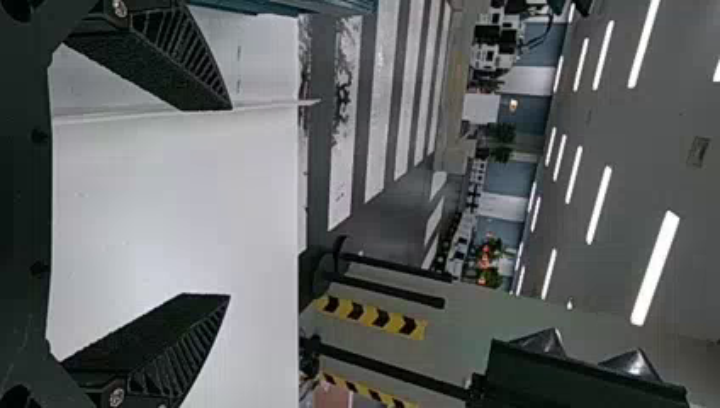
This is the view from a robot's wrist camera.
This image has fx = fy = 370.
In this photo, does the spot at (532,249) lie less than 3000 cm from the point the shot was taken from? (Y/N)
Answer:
Y
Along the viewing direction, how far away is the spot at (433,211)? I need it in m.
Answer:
7.576 m
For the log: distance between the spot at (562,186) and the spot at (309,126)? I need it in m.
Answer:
8.198 m
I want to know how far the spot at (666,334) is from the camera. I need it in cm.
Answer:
254.6 cm
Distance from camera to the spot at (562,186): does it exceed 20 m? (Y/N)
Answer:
N
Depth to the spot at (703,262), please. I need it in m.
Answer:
2.811 m
